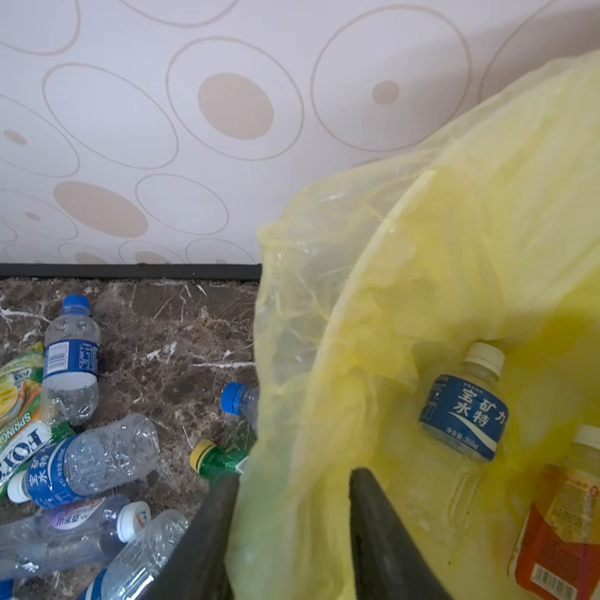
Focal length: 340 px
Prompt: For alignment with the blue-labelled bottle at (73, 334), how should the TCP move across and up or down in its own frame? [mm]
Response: 273 to the left, 140 down

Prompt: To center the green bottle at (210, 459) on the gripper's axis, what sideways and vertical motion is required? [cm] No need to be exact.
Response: 8 to the left, 21 down

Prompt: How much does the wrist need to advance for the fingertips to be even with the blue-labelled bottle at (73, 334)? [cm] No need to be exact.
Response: 30

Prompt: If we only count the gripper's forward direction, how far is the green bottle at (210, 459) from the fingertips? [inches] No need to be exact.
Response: 7

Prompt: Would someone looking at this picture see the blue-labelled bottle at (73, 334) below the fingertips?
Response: no

